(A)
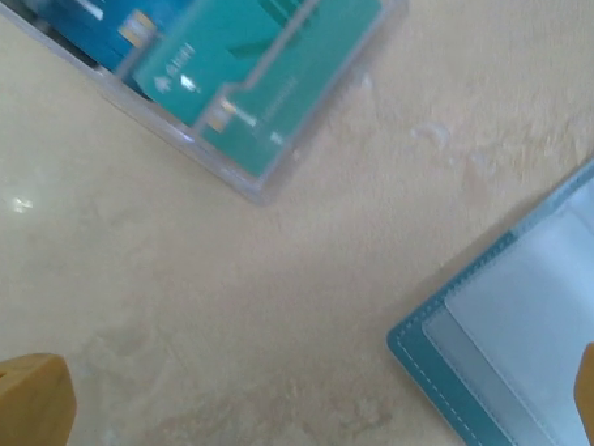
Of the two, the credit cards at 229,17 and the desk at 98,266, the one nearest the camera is the credit cards.
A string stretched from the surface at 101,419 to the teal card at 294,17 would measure 6.5 inches.
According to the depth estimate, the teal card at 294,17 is 6.8 inches from the camera.
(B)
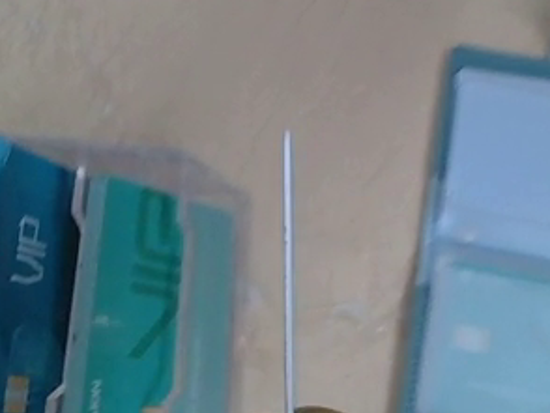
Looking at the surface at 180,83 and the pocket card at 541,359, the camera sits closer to the pocket card at 541,359.
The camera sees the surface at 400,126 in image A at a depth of 7.8 inches.
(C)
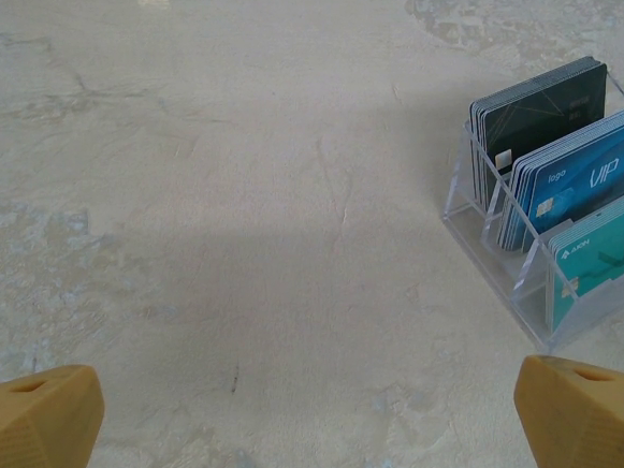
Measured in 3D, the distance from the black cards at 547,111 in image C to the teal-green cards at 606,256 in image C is 3.2 inches.
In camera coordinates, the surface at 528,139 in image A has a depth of 7.3 inches.
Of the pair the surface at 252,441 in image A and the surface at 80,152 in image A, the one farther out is the surface at 80,152 in image A.
